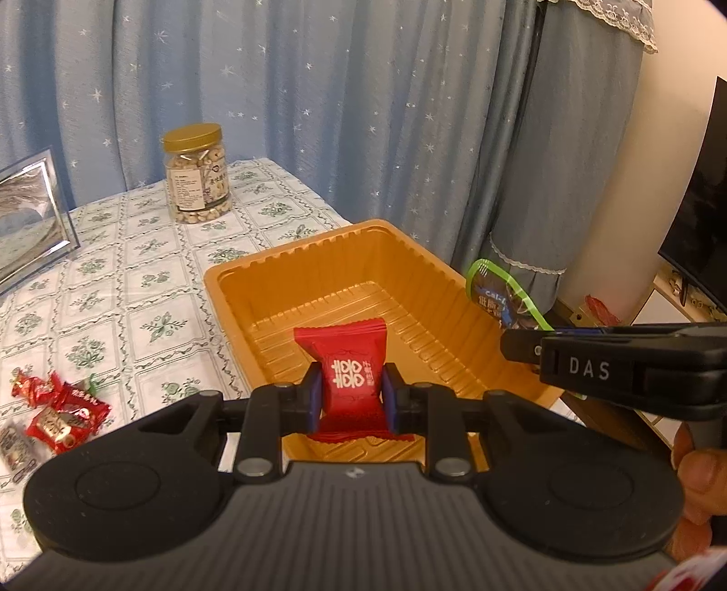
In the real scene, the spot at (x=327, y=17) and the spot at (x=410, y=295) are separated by 29.4 in, point to point.
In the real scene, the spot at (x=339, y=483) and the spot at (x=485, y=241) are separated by 54.9 in, point to point.
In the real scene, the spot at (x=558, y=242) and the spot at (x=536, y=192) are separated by 8.6 in, point to point.
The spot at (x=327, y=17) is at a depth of 25.2 in.
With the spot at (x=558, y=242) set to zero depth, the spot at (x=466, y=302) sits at -30.7 in.
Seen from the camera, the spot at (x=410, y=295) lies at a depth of 14.1 in.
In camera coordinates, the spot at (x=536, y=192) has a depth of 39.6 in.
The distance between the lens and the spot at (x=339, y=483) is 2.2 in.
